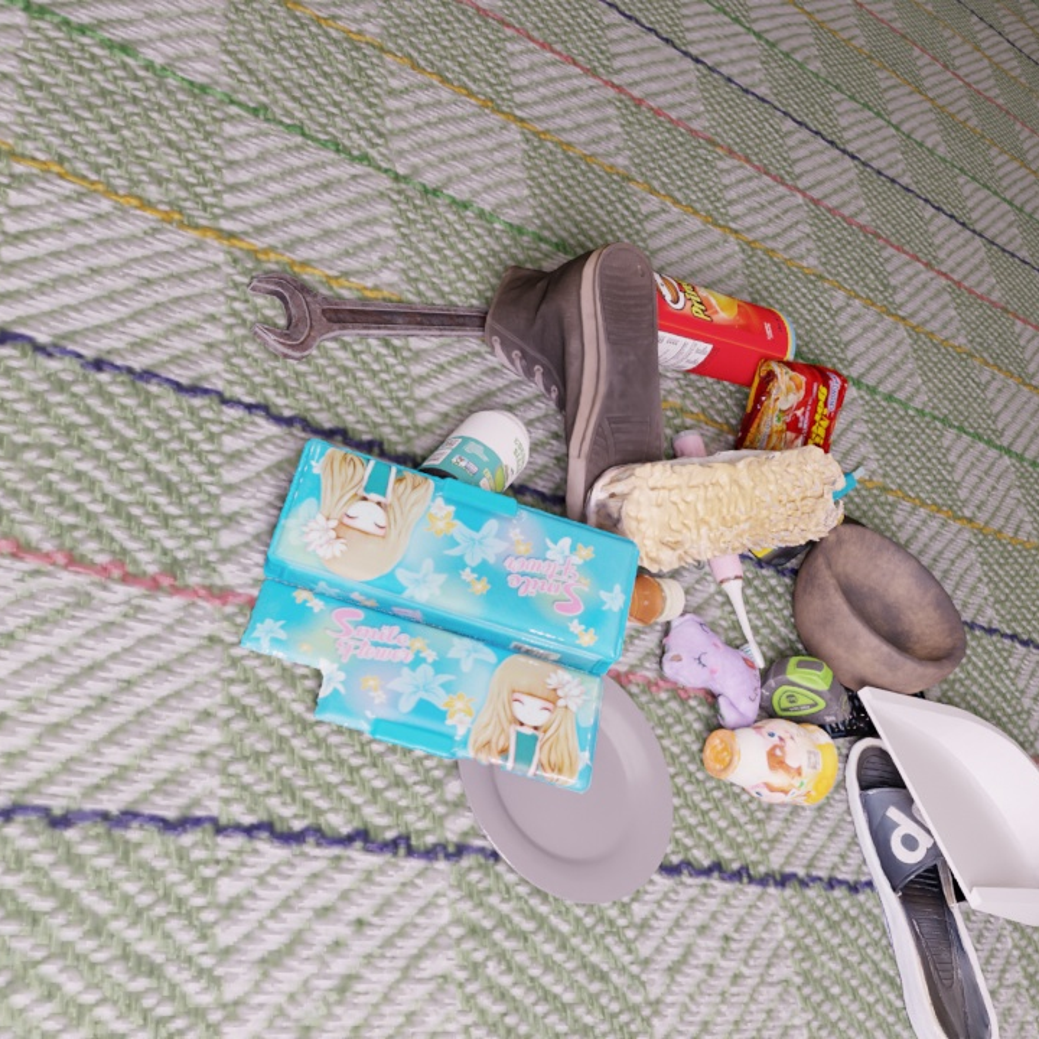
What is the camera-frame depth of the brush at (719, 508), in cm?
104.2
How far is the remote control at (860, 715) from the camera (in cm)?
115.3
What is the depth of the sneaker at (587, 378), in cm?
102.8
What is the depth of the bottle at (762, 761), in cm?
99.6
